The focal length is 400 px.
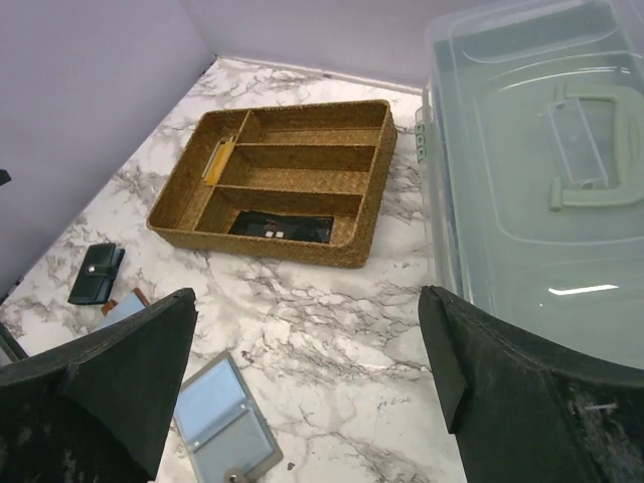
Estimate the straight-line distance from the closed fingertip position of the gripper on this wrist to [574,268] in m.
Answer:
0.193

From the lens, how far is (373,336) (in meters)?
0.487

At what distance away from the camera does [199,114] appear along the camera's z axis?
833 mm

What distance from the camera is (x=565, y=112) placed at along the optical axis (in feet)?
1.007

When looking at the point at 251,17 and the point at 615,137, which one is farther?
the point at 251,17

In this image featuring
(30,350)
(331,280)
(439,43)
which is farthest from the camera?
(30,350)

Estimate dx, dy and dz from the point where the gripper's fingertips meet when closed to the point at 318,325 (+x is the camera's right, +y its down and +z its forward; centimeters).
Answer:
(-0.3, 8.7, 36.8)

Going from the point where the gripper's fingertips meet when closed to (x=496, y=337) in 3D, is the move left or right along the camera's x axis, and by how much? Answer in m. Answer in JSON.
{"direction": "right", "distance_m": 0.046}

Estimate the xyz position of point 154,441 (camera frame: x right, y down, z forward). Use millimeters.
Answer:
(-50, 57, 113)

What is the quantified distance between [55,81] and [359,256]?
67.0 cm

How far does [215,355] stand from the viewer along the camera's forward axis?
54.4 cm

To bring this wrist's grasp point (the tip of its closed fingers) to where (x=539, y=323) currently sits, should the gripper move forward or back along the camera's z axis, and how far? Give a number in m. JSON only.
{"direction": "forward", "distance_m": 0.090}

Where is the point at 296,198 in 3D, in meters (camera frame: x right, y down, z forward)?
(-0.042, -0.067, 0.578)

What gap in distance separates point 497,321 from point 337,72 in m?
0.739

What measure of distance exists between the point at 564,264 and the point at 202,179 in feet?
2.014

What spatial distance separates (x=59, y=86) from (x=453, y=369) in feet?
2.915

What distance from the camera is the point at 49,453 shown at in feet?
0.235

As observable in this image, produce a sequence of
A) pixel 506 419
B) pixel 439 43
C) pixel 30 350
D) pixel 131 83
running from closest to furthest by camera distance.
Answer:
pixel 506 419 → pixel 439 43 → pixel 30 350 → pixel 131 83

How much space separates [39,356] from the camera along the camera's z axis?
0.086m

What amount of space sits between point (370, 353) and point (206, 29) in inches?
31.94

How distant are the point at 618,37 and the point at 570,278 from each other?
224mm

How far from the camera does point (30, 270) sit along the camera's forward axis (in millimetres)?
764

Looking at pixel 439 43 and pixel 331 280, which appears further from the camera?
pixel 331 280

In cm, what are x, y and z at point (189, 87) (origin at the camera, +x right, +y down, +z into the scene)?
(-32.7, -38.0, 94.6)

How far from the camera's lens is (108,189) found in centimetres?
80.7

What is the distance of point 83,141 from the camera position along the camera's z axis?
2.631 feet
